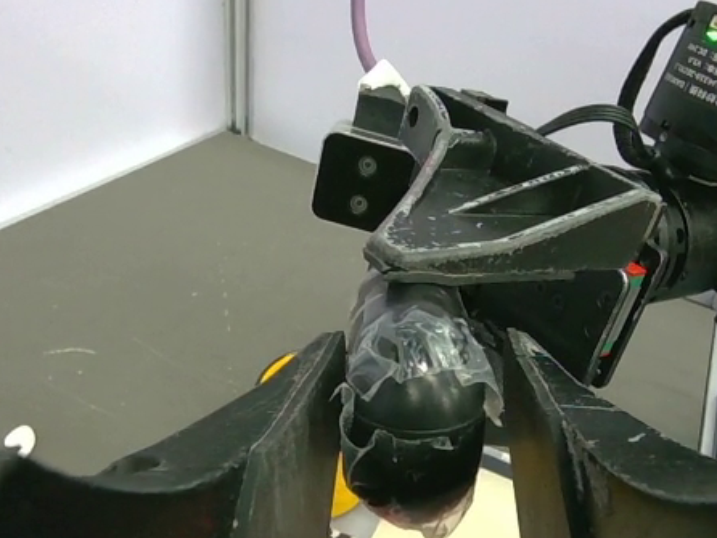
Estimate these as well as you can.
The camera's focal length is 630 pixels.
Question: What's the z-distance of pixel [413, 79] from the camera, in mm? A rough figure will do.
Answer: 816 millimetres from the camera.

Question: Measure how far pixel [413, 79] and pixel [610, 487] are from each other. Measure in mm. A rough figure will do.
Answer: It comes to 805 millimetres.

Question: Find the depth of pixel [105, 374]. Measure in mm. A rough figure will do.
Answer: The camera is 532 millimetres from pixel [105, 374].

